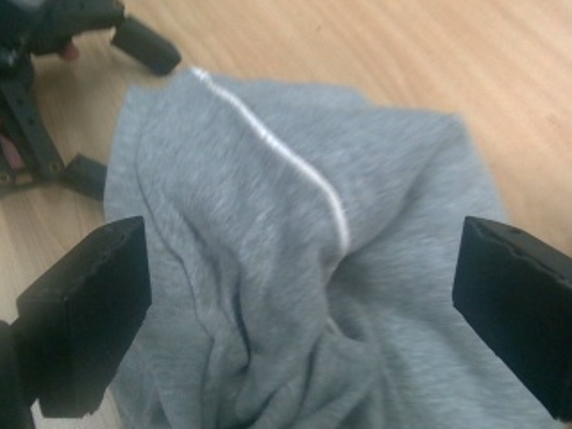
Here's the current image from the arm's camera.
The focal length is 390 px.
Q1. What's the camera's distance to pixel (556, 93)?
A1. Around 25.9 cm

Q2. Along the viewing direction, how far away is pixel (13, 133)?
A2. Around 18.0 cm

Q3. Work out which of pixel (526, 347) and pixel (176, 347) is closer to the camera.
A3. Pixel (526, 347)

